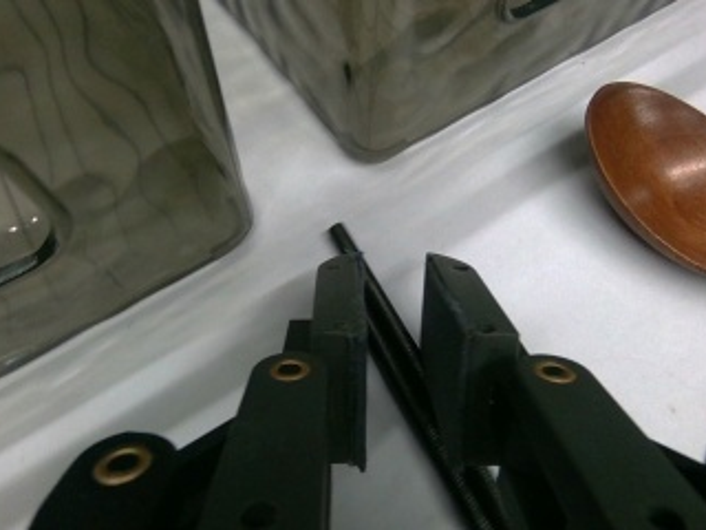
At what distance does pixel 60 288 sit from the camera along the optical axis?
0.312ft

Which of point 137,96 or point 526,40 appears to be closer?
point 137,96

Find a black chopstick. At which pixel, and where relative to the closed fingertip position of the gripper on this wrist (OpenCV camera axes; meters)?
(382, 316), offset (-0.003, 0.004, -0.013)

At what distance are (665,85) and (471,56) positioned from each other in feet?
0.230

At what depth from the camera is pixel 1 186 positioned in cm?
6.8

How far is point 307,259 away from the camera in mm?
120

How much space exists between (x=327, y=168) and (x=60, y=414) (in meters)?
0.087

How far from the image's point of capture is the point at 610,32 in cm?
14.9

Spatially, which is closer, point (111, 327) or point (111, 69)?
point (111, 69)

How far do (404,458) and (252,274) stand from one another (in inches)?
2.18

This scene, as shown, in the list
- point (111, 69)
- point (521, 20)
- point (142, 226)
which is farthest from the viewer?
point (521, 20)

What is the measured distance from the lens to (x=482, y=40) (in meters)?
0.115

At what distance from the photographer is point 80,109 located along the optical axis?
66 millimetres

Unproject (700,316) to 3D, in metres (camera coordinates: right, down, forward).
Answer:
(0.084, 0.013, 0.115)

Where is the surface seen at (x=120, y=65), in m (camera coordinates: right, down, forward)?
(-0.032, -0.027, 0.065)

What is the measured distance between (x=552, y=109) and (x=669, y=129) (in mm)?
34

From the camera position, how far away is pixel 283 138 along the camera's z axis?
13.5 cm

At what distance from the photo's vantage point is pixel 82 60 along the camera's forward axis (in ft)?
0.200
